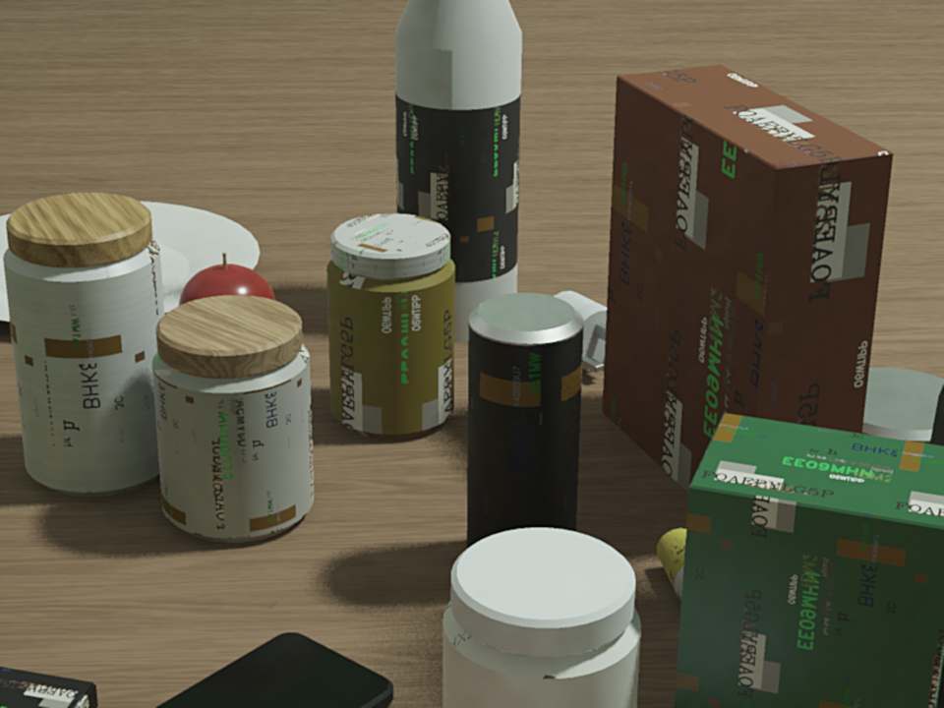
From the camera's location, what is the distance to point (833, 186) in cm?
82.6

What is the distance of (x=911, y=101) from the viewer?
159.4 cm

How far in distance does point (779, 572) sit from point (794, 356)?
0.874 feet

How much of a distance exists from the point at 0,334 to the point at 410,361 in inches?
11.86

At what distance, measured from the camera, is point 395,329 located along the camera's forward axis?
0.962m

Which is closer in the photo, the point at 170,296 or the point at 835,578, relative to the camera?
the point at 835,578

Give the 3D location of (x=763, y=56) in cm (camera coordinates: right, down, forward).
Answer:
(28.1, -28.7, 172.8)

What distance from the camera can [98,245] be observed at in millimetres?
876

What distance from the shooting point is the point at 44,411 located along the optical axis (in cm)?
91.1

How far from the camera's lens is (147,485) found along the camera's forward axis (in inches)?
37.23

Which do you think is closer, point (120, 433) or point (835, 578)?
point (835, 578)

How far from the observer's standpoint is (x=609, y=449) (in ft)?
3.236

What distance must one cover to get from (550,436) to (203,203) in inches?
23.25

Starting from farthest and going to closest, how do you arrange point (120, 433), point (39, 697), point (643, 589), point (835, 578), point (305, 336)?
1. point (305, 336)
2. point (120, 433)
3. point (643, 589)
4. point (39, 697)
5. point (835, 578)

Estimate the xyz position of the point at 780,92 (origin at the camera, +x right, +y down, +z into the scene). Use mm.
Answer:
(278, -236, 1616)

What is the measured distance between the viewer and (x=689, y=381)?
920 mm

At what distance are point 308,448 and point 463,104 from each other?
0.259 metres

